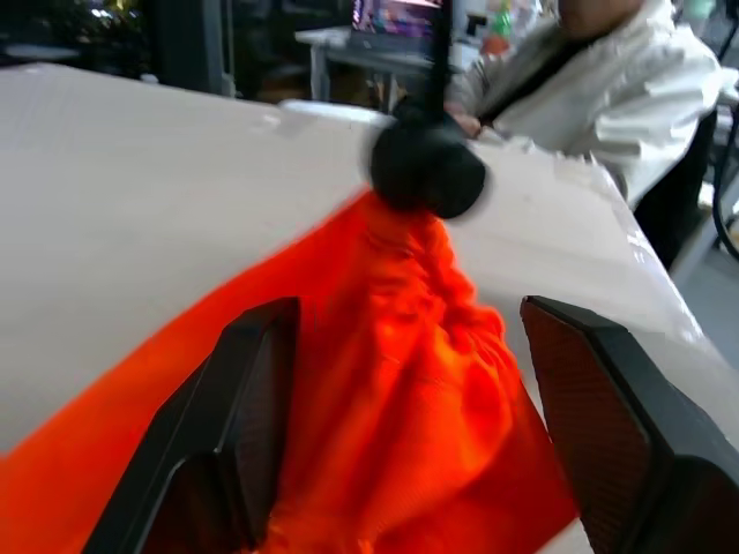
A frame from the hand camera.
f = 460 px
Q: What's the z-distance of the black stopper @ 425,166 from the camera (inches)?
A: 3in.
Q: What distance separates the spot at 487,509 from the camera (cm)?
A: 8cm.
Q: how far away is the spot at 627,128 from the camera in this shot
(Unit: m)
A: 0.76m.
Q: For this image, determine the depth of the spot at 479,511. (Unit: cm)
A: 8cm.
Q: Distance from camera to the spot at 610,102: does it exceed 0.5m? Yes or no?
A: Yes.
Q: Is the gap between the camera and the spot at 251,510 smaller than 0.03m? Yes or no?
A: No.
